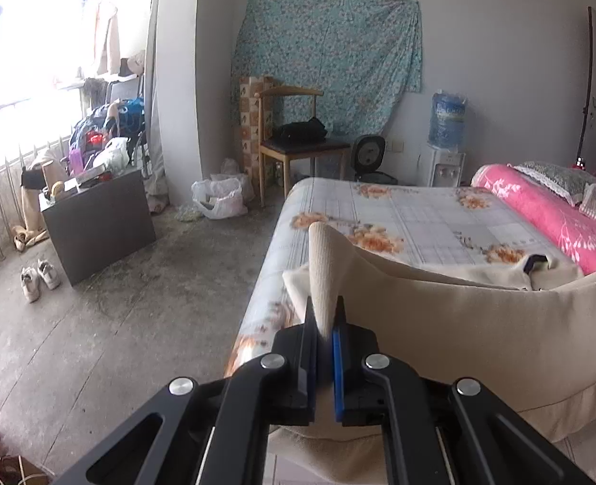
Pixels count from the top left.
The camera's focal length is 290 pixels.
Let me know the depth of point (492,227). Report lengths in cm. approximately 55.9 cm
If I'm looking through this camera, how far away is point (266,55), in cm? approximately 180.7 cm
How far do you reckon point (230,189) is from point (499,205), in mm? approximately 1386 mm
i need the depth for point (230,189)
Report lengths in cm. approximately 165.2 cm
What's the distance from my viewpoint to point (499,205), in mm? approximately 640 mm
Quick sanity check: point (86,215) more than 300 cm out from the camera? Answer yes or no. no
